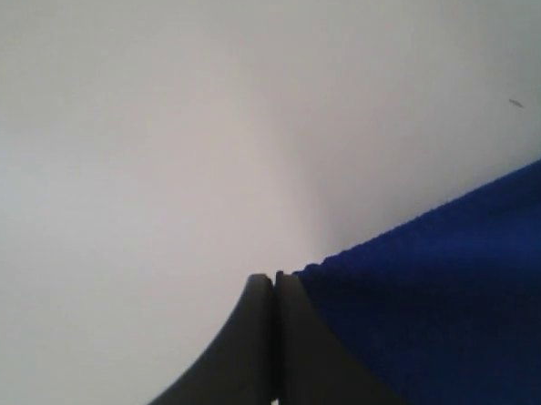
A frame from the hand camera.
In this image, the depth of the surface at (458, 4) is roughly twenty-one centimetres.
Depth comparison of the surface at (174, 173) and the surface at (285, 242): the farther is the surface at (174, 173).
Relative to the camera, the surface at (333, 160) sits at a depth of twenty-two centimetres.
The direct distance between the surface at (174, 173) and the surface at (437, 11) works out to sixteen centimetres.
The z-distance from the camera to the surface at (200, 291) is twenty-three centimetres.
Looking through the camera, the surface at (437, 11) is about twenty-two centimetres away.
